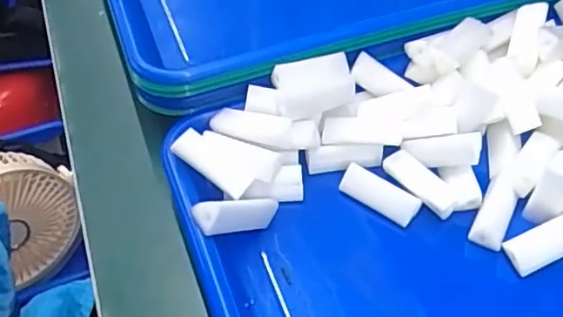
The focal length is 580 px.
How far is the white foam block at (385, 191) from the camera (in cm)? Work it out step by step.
Edges: (343, 173), (416, 215)
Actual size ≈ 4.8 cm
Size in pixels = sqrt((416 - 343)^2 + (215 - 173)^2) = 84 px
Distance from the camera = focal length * actual size / size in pixels = 580 * 4.8 / 84 = 33.1 cm
